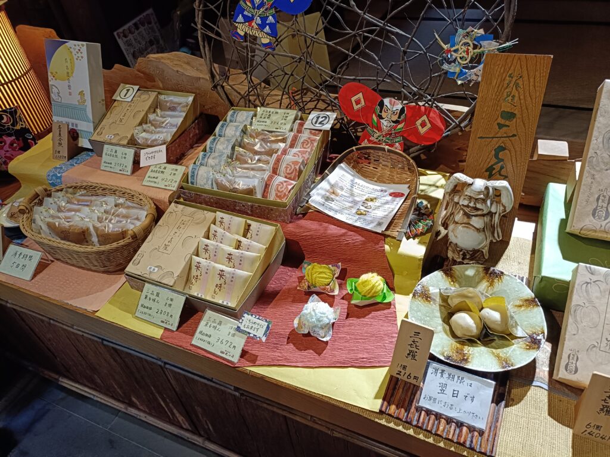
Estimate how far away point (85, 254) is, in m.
0.918
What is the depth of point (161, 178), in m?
1.044
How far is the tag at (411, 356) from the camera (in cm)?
71.1
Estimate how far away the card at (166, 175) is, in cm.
104.7
